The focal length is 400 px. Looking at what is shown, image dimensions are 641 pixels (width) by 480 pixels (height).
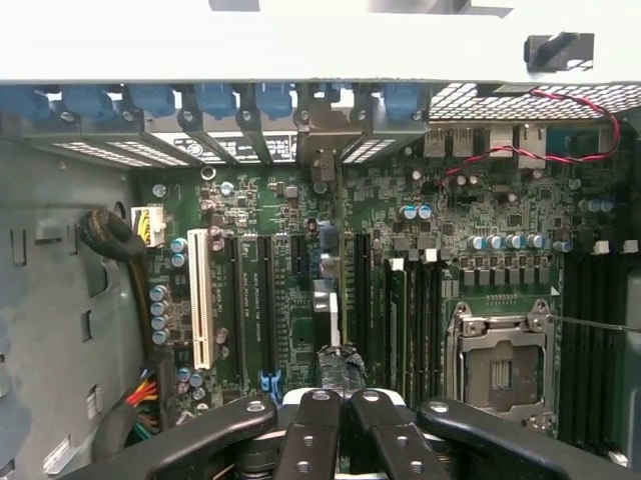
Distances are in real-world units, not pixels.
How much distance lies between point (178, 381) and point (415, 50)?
232 millimetres

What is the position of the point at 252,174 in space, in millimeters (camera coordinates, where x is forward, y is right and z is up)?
(247, -42, 44)

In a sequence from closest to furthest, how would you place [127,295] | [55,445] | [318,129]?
[318,129], [55,445], [127,295]

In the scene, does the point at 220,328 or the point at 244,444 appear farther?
the point at 220,328

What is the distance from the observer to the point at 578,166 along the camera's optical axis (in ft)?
0.853

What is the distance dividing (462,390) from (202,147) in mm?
224

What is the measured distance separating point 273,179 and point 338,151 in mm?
65

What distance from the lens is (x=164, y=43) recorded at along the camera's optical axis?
0.314ft

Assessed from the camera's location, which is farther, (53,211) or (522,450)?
(53,211)

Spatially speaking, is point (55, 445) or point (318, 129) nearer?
point (318, 129)

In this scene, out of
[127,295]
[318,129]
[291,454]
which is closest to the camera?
[291,454]

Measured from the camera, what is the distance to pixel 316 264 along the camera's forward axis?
0.254m

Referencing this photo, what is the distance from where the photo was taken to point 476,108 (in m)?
0.193

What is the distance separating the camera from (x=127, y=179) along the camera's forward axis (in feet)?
0.775

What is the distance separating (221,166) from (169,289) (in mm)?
84

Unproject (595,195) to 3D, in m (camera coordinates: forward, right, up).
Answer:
(0.262, 0.185, 0.033)

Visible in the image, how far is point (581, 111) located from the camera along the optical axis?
20.3 centimetres

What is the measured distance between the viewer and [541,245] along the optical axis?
256 millimetres

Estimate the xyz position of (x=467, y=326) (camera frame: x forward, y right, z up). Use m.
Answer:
(0.260, 0.098, -0.054)

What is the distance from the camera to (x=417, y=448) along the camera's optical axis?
8.2 cm

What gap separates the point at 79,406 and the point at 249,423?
0.436ft

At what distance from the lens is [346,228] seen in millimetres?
254
